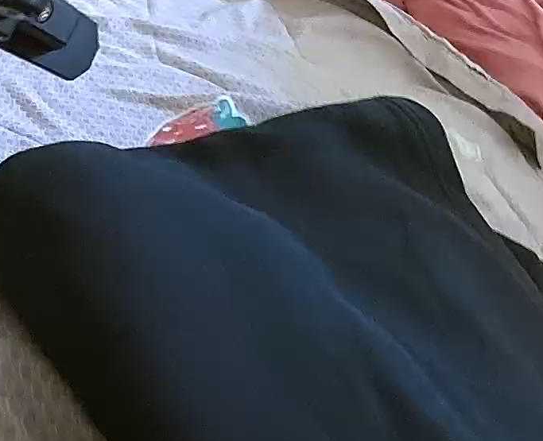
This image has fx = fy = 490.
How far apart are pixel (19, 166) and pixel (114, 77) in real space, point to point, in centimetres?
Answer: That's roughly 13.6 cm.
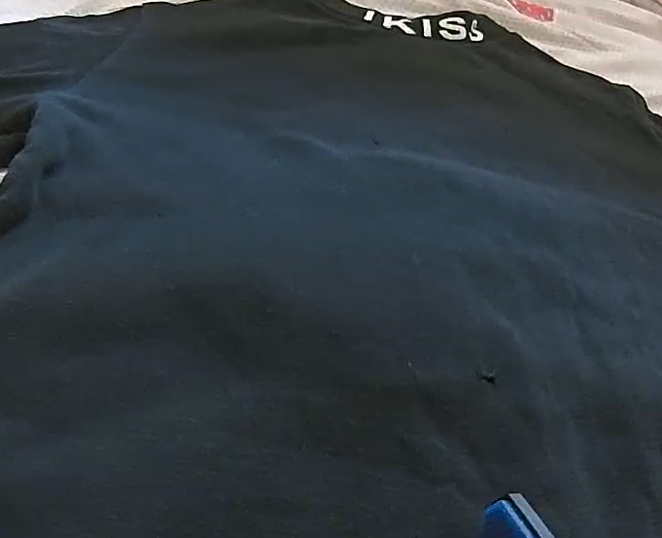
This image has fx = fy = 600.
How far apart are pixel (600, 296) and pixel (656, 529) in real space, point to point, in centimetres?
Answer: That's roughly 10.3 cm.
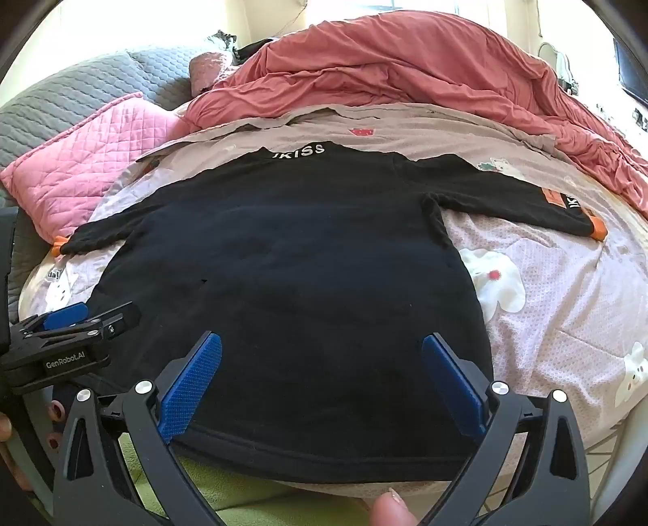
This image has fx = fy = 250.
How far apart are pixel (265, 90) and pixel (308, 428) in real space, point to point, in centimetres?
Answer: That's roughly 78.0 cm.
